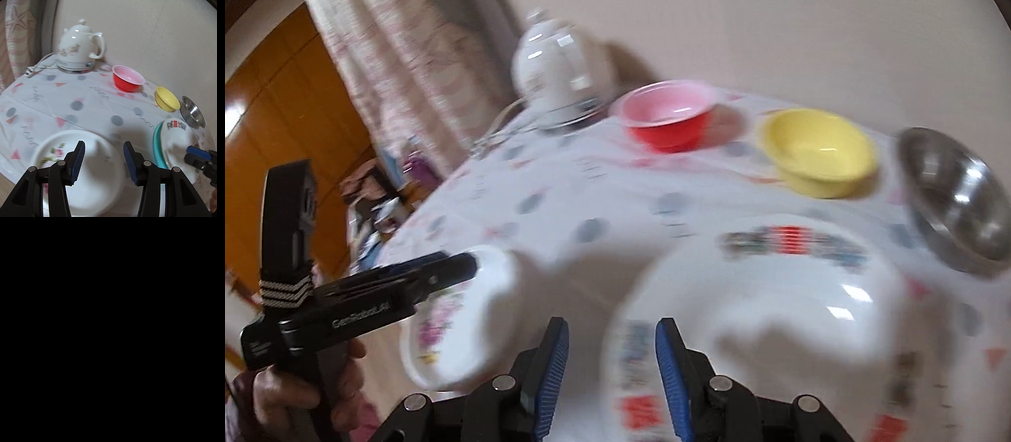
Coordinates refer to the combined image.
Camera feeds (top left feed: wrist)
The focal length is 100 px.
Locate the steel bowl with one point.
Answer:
(193, 113)

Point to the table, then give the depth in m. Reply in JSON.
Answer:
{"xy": [41, 103], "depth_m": 0.217}

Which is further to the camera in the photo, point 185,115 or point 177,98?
point 177,98

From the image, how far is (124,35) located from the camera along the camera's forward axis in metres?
0.35

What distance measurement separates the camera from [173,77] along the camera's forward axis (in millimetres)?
422

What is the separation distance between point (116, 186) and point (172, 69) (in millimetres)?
508

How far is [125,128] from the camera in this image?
0.24 meters

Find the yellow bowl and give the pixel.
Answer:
[168,100]

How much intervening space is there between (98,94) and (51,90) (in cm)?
13.3

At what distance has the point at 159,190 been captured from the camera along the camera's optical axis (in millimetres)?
44

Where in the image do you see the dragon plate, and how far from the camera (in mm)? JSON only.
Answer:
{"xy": [176, 143], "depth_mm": 235}

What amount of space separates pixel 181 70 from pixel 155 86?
174 mm

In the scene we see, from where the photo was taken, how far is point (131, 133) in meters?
0.23

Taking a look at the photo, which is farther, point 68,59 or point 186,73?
point 186,73

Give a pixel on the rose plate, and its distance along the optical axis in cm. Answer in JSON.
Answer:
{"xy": [88, 166], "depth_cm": 15.8}

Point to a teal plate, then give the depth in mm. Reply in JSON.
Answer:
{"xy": [155, 146], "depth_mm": 210}

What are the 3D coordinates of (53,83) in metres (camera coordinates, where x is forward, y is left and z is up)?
(0.272, 0.162, 0.077)

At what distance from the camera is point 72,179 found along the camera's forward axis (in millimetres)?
63

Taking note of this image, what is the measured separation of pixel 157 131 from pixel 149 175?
0.21 m

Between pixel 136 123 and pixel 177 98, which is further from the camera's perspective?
pixel 177 98

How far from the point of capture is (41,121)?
0.615ft

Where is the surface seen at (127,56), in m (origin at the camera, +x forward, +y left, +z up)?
(0.418, -0.088, 0.237)

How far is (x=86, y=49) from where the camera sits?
28.8cm
